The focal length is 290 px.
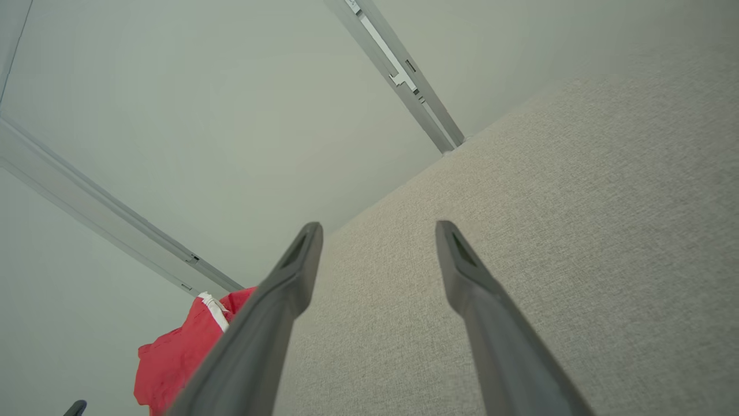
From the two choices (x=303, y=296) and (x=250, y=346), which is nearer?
(x=250, y=346)

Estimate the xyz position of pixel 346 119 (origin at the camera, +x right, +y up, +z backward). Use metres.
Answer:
(-0.066, 0.244, -0.788)

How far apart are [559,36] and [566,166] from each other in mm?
557

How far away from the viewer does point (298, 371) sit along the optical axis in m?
0.346

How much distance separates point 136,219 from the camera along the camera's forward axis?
1.018 metres

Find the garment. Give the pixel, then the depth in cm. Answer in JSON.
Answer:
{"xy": [178, 352], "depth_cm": 45.5}

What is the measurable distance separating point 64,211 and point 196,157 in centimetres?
46.2

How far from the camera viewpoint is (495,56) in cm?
67.6

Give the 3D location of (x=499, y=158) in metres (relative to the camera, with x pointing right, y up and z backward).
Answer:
(0.166, 0.064, -0.365)

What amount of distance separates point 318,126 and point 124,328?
0.823m

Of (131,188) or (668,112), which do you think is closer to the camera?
(668,112)

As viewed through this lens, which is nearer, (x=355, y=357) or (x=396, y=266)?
(x=355, y=357)

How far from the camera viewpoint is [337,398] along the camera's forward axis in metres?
0.279

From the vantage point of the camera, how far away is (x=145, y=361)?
44.6cm

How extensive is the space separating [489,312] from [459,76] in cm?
75.4

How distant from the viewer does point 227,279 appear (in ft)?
3.816

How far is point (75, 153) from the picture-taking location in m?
0.899

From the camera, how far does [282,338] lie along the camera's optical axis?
0.072 meters
